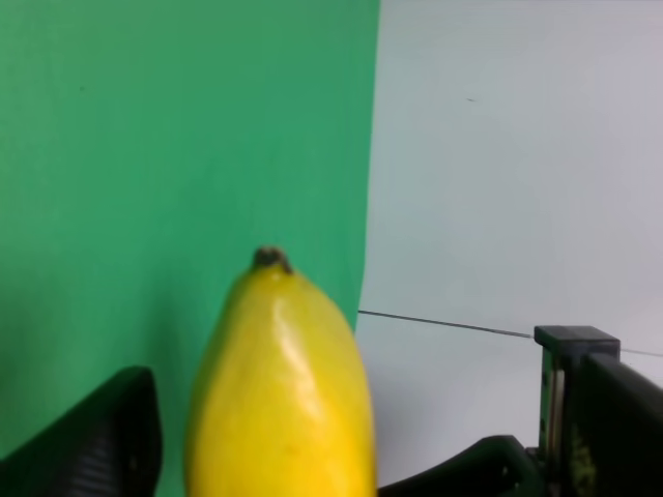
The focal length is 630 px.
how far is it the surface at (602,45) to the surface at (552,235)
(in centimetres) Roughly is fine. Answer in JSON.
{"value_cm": 17}

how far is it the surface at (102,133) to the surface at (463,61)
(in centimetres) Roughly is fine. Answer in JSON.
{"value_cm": 41}

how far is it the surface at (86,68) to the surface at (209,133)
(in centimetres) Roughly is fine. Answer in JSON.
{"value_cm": 10}

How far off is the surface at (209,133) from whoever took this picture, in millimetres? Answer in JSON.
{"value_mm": 350}

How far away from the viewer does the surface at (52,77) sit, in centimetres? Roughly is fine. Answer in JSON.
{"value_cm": 24}

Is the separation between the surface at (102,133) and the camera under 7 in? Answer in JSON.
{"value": false}

